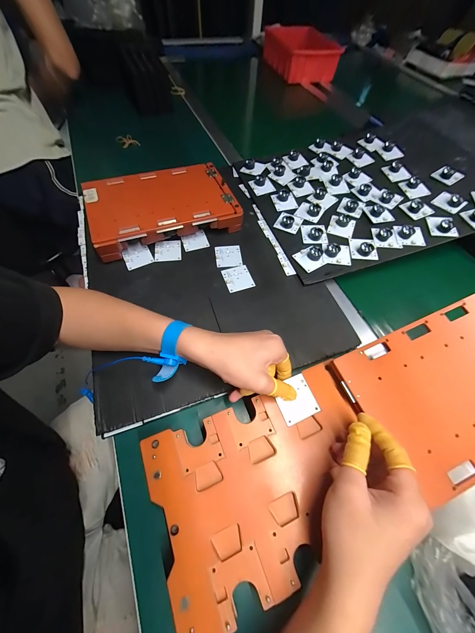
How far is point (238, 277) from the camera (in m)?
0.387
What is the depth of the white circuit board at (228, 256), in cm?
41.7
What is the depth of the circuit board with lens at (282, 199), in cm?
47.2
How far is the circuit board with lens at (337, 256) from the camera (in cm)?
40.6
